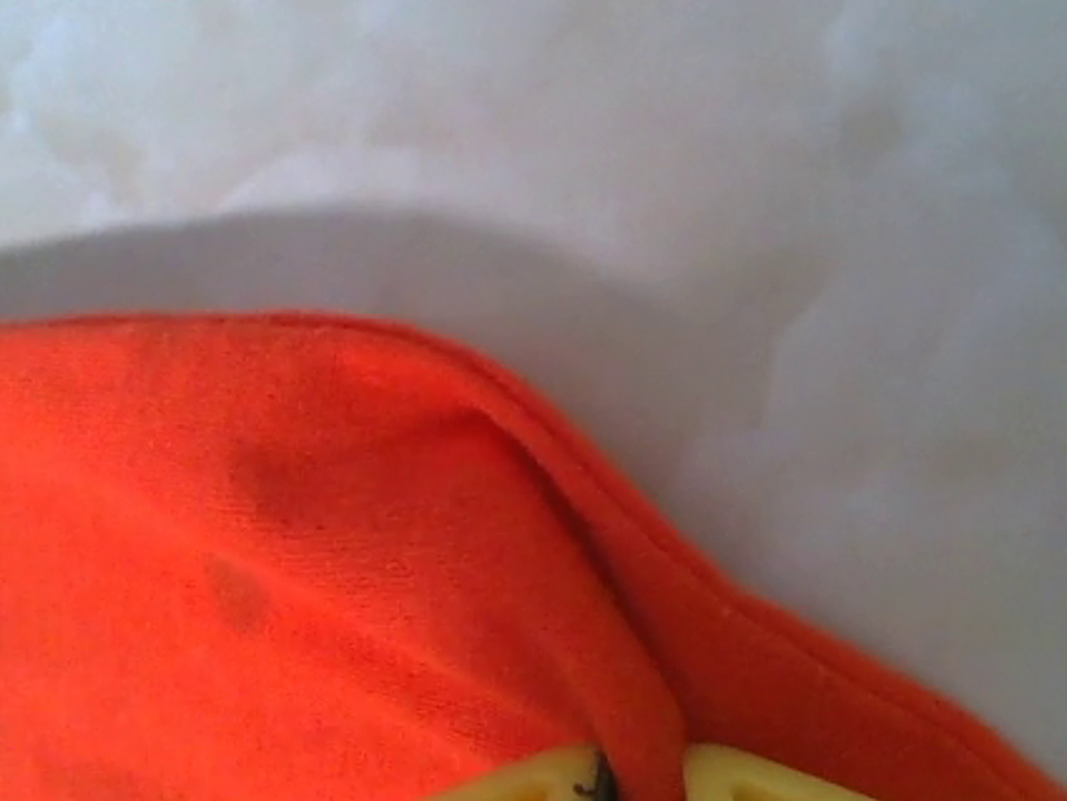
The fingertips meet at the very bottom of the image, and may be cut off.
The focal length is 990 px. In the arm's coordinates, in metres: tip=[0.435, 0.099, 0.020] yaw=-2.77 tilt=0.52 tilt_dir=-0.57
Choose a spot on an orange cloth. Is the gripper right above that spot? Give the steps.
Orange cloth: at (199, 591)
Where the gripper would land: (644, 793)
Error right in the image ≈ -0.054 m
Error up in the image ≈ 0.015 m
Image right, in the arm's axes = (cos(yaw), sin(yaw)) = (cos(-2.77), sin(-2.77)) = (-0.932, -0.363)
Image up, in the arm's axes = (-sin(yaw), cos(yaw)) = (0.363, -0.932)
Move = error right × image right + error up × image up = -0.054 × (-0.932, -0.363) + 0.015 × (0.363, -0.932) = (0.056, 0.006) m
New position = tip + move = (0.435, 0.099) + (0.056, 0.006) = (0.491, 0.105) m
Distance to move = √(0.056² + 0.006²) = 0.056 m
Lined up (within 0.02 m)? 0.056 ≥ 0.02, so no
